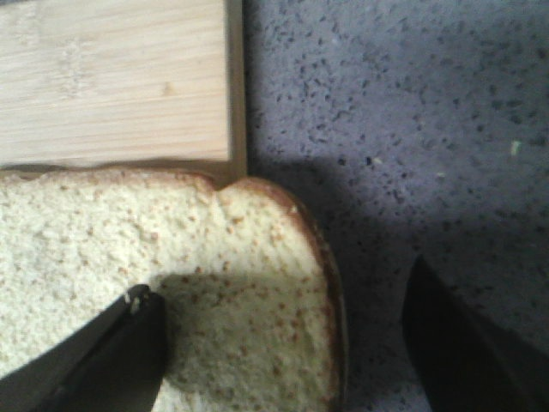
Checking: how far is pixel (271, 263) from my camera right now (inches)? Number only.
4.6

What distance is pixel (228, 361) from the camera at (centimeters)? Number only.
11.9

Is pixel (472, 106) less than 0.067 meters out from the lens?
No

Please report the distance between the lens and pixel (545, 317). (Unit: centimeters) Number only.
13.1

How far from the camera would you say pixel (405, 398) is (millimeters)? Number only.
141

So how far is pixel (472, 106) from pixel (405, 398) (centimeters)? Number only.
9.9

